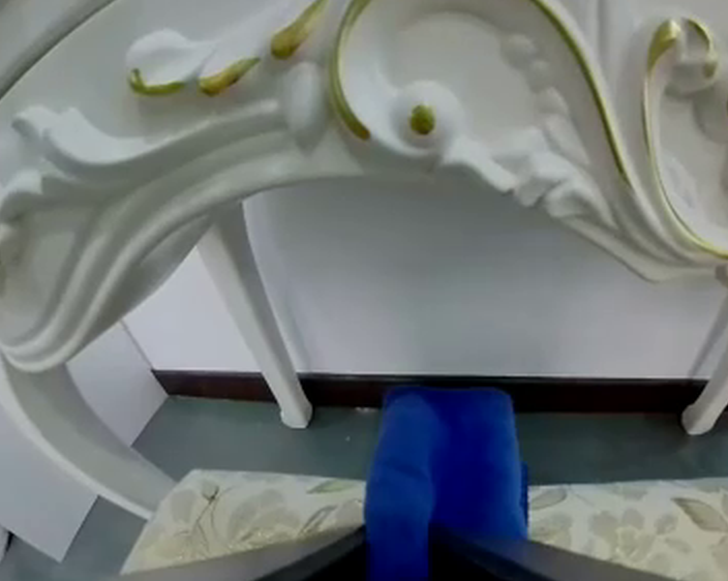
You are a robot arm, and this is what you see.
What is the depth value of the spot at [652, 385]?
48.7 cm.
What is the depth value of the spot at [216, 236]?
47.0 cm.
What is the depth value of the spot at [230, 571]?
5.7 cm.
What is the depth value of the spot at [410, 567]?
7.3 cm.
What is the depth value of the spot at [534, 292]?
50.1 cm.
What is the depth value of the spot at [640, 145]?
4.7 cm.
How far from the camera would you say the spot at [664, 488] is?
8.3 cm.
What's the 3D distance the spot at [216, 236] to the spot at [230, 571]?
47.9 cm.
